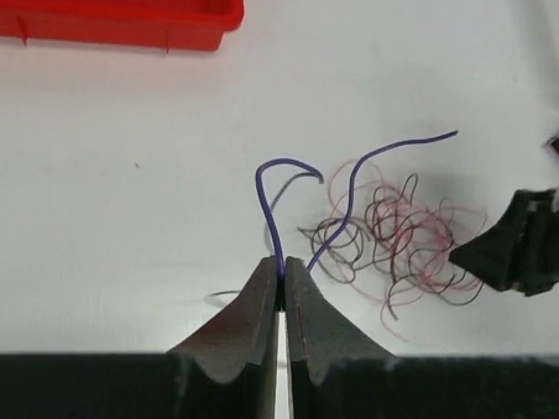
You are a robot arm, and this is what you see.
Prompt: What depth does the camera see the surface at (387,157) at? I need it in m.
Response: 0.591

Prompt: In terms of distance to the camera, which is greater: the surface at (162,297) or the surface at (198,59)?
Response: surface at (198,59)

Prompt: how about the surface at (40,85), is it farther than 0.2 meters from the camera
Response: yes

